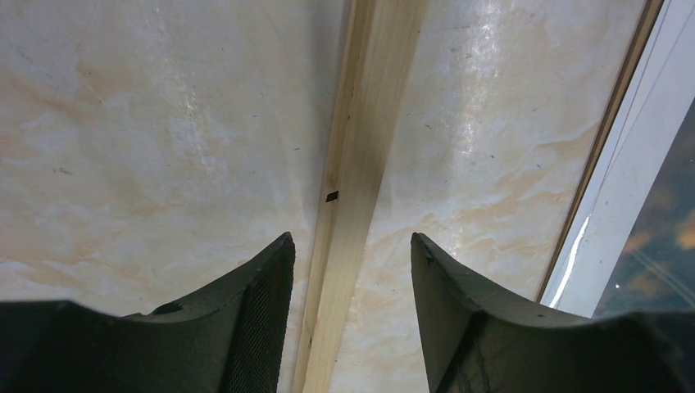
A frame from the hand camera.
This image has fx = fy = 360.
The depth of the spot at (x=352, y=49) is 5 in.
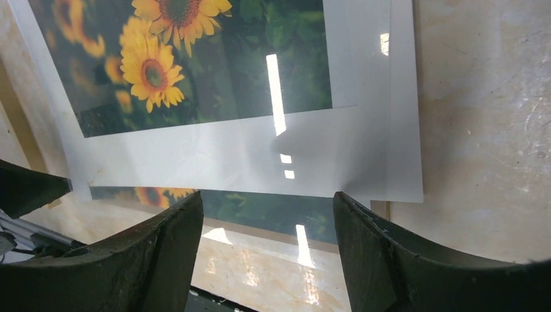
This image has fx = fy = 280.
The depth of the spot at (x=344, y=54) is 5 in.
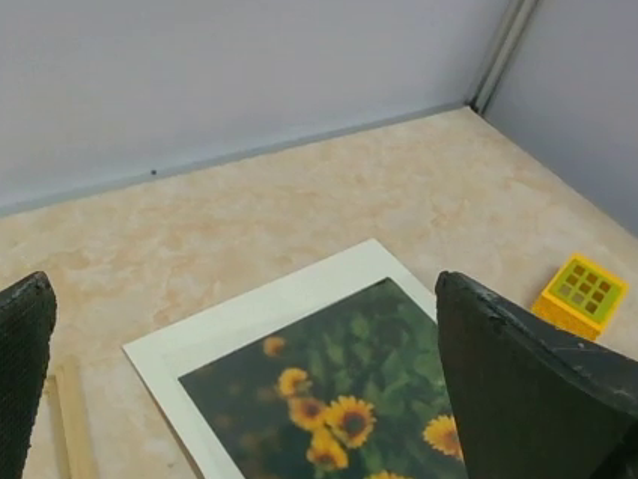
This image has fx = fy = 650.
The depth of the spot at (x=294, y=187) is 30 in.
